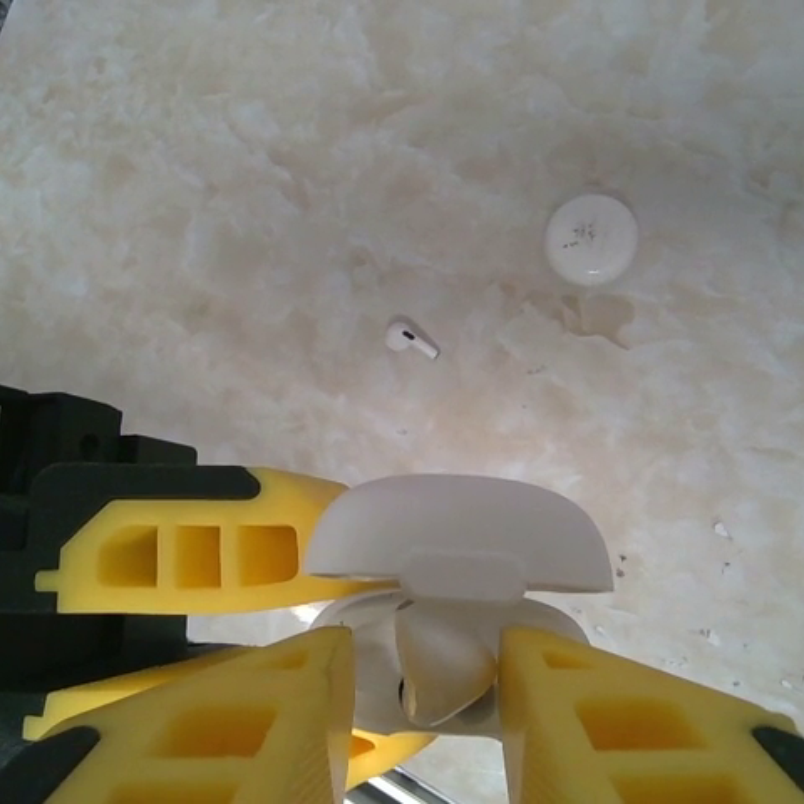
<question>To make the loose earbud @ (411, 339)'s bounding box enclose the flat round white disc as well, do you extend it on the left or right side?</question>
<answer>right</answer>
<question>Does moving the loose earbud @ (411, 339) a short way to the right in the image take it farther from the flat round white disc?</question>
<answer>no</answer>
